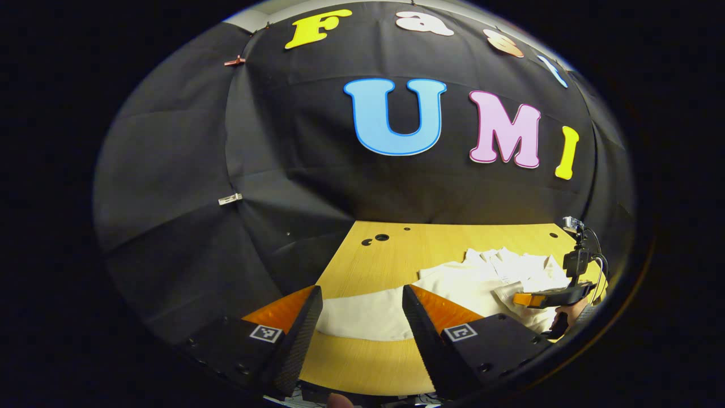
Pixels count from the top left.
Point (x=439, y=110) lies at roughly 48 cm from the camera.
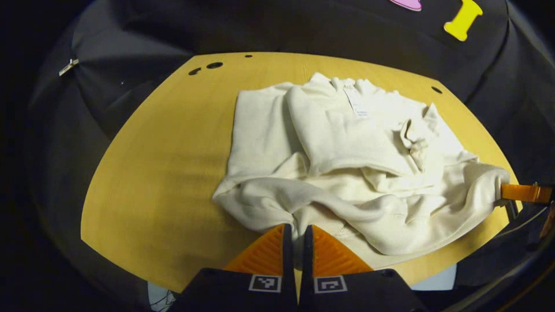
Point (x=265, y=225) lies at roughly 14 cm from the camera.
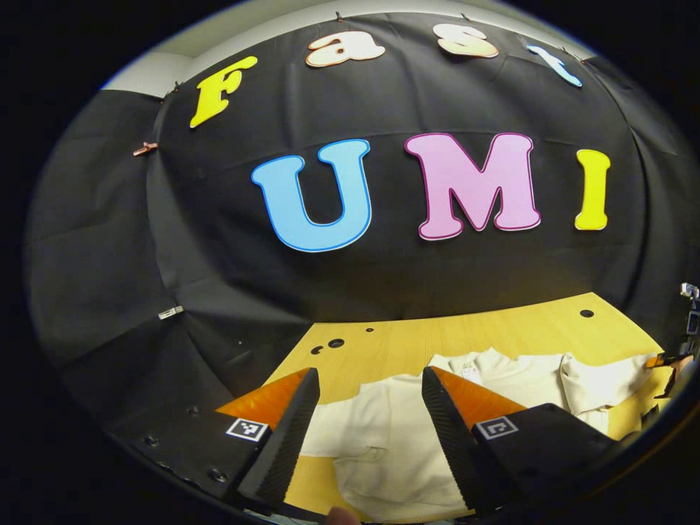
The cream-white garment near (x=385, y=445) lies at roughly 29 cm from the camera.
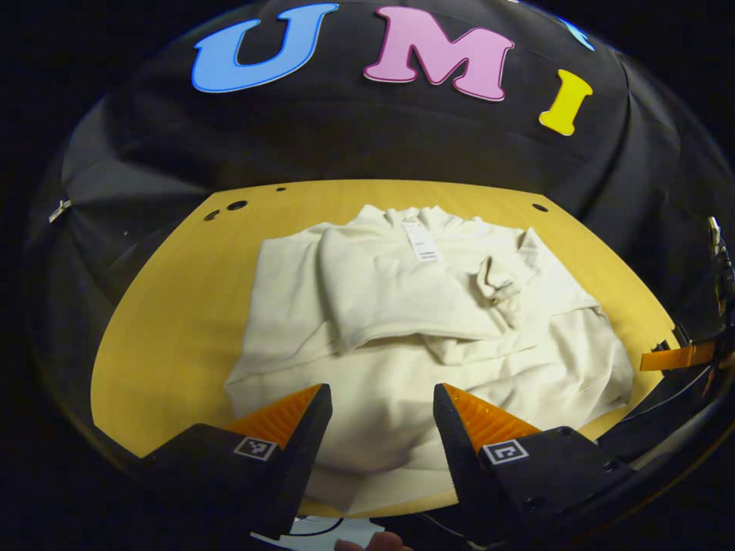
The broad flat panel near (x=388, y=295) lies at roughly 25 cm from the camera.
